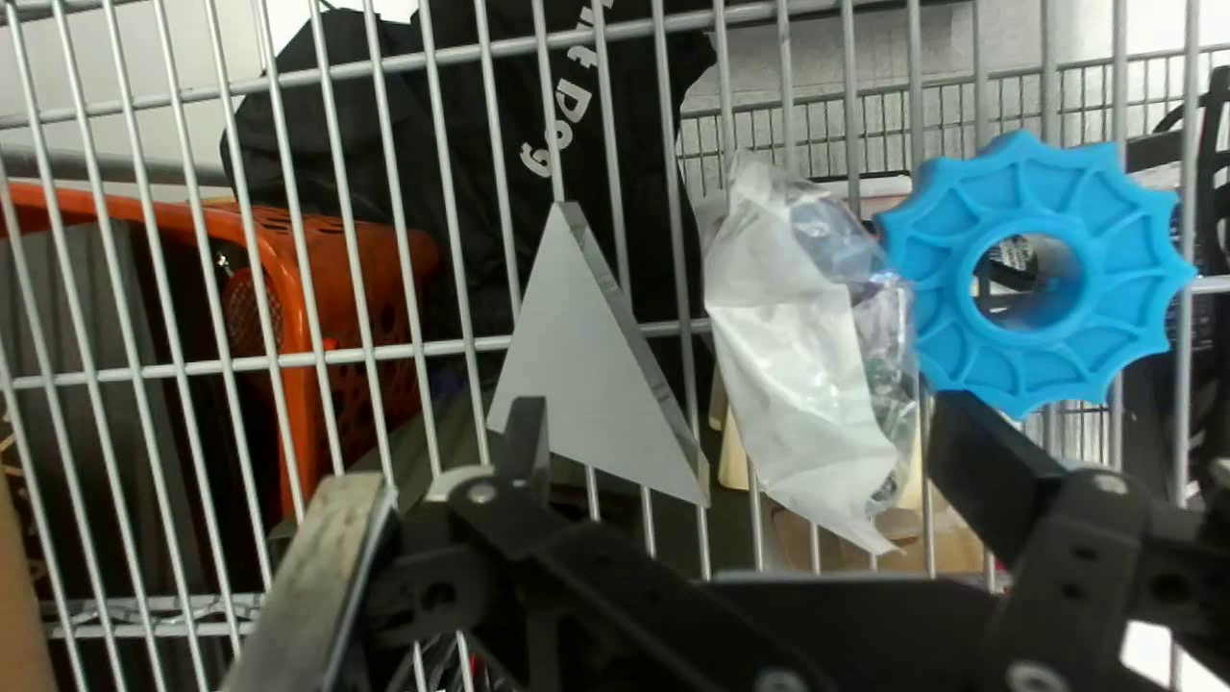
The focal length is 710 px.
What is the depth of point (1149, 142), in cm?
66.5
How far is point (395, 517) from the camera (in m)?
0.109
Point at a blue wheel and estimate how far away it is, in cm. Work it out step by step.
Location: (932, 283)
Opposite edges: (1003, 135), (1083, 400)
Size in pixels = √((1083 − 1003)² + (400 − 135)²) = 277 px
Actual size ≈ 8.0 cm
Depth = focal length × actual size / size in pixels = 710 × 8.0 / 277 = 20.5 cm
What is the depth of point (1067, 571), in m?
0.088
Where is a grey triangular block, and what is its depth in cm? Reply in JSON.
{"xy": [586, 357], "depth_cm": 22.2}
